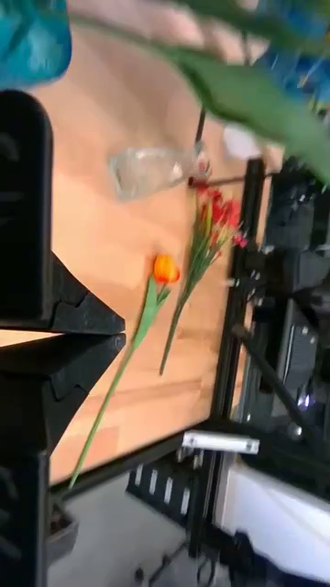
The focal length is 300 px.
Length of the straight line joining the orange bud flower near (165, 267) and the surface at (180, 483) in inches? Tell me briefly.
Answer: My estimate is 19.8 inches.
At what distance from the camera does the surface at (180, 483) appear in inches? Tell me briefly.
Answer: About 25.3 inches.
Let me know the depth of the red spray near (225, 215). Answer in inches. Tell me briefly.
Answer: The depth is 21.6 inches.
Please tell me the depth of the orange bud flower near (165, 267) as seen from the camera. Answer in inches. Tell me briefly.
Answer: It's about 16.6 inches away.
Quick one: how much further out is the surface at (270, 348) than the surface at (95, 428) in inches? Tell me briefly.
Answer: Roughly 20.7 inches farther from the camera.
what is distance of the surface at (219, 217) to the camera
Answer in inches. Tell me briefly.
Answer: That's 21.1 inches.
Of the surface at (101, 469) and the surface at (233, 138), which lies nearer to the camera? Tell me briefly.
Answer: Should be the surface at (101, 469).
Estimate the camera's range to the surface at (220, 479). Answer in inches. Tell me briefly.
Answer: 26.6 inches, roughly.
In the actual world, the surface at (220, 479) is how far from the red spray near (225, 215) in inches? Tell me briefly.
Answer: Just about 22.9 inches.
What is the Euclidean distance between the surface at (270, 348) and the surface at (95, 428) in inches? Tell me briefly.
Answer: I get 26.3 inches.
